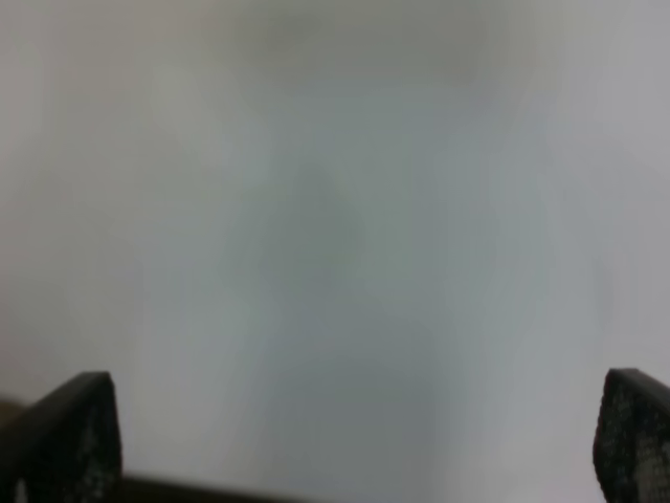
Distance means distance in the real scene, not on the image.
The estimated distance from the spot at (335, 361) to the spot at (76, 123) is 181 millimeters.
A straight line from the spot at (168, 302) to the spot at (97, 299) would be 35 millimeters long.
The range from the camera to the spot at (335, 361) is 314 millimeters.
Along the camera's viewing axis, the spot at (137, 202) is 328 millimeters out.
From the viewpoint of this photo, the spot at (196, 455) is 308 millimeters away.
